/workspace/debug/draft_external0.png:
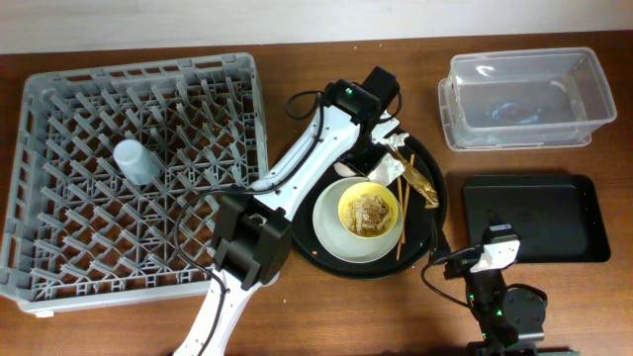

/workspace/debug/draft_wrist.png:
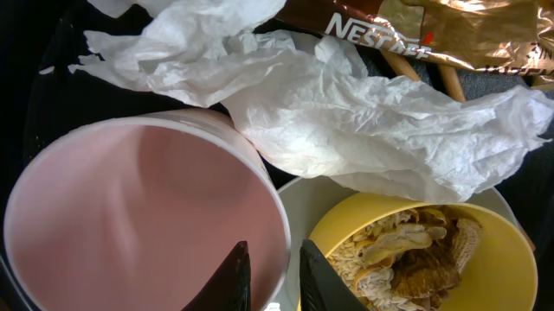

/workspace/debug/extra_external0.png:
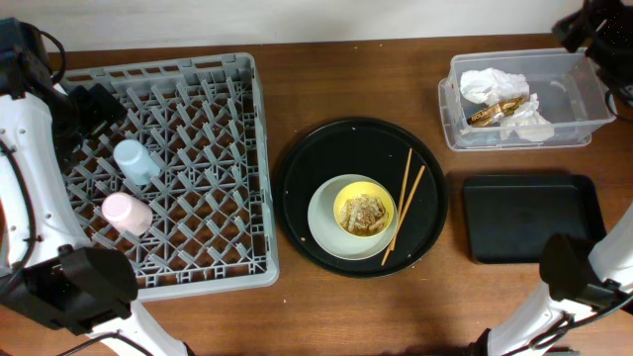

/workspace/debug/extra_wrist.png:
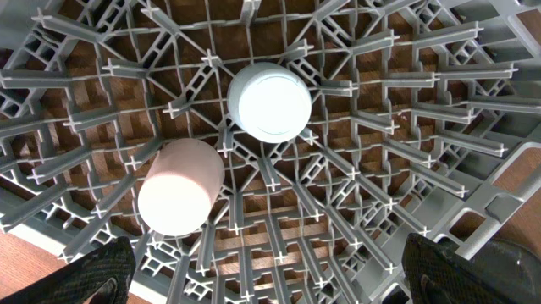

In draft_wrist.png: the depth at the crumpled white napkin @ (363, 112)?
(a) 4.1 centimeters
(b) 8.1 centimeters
(b)
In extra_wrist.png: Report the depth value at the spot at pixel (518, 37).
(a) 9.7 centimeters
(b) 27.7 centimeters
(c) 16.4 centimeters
(b)
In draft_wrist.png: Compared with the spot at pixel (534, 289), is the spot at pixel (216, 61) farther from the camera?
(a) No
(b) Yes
(a)
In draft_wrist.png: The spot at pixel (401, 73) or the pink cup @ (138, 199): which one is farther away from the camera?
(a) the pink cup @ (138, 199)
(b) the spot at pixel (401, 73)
(b)
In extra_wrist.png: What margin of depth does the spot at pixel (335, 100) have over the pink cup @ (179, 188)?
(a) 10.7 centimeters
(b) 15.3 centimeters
(a)
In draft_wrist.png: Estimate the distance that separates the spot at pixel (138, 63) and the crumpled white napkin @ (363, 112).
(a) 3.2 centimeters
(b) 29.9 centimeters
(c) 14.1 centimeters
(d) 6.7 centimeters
(d)
